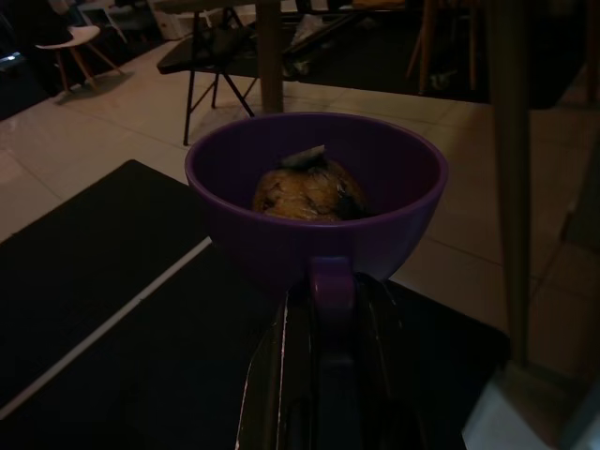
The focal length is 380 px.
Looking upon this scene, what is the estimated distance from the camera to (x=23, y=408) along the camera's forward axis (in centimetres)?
82.9

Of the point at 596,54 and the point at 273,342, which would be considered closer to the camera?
the point at 273,342

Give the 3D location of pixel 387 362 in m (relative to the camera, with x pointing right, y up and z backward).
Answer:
(0.016, -0.027, -0.071)

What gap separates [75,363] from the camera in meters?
0.883

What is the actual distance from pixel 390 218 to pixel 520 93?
0.438 m

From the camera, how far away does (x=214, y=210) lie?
0.117m

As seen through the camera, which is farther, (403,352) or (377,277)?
(377,277)

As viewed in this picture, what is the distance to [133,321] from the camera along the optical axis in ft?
3.089

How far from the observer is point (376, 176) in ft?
0.610

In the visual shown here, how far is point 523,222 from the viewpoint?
529 mm

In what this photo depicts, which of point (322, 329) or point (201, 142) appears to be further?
point (201, 142)

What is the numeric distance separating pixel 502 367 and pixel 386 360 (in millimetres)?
763

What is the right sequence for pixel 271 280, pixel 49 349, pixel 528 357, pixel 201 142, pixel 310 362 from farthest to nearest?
pixel 49 349 → pixel 528 357 → pixel 201 142 → pixel 271 280 → pixel 310 362

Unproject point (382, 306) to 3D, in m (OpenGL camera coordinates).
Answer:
(0.019, -0.019, -0.085)

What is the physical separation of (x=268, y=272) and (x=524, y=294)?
627 millimetres

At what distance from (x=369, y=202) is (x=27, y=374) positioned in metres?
1.028

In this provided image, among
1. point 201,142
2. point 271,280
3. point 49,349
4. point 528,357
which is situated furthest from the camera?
point 49,349

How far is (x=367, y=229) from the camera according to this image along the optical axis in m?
0.105

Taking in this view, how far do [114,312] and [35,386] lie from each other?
0.716 feet

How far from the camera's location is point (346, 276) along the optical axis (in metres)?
0.096

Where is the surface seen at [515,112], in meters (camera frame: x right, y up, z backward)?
(0.261, 0.132, -0.456)

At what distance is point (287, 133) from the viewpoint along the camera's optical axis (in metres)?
0.193

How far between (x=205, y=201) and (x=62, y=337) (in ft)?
3.404
